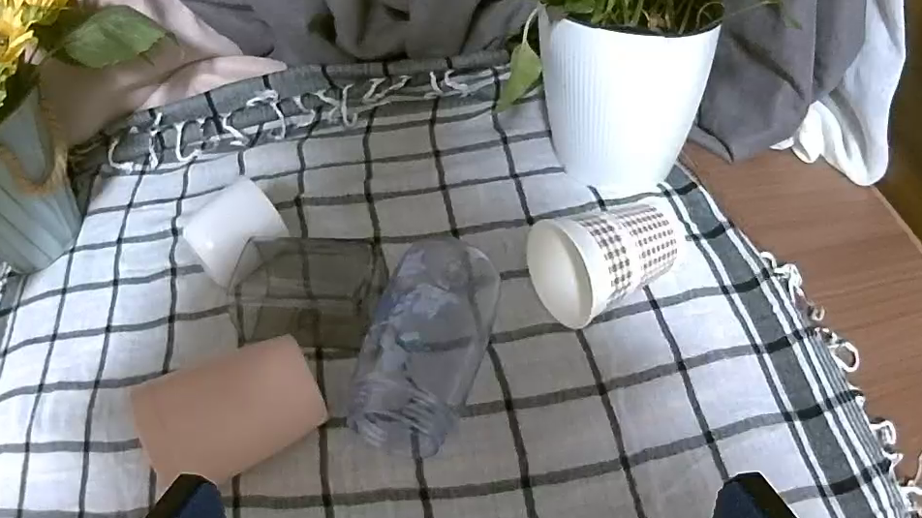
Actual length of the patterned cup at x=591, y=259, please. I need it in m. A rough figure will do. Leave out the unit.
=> 0.11
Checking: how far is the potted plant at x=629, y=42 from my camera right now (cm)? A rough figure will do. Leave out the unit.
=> 36
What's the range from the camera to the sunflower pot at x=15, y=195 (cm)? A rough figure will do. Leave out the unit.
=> 40
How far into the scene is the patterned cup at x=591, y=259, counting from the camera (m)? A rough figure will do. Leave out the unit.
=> 0.35
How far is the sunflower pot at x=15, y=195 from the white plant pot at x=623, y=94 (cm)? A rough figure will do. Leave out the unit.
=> 51
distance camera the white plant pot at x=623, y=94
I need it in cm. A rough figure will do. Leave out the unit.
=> 40
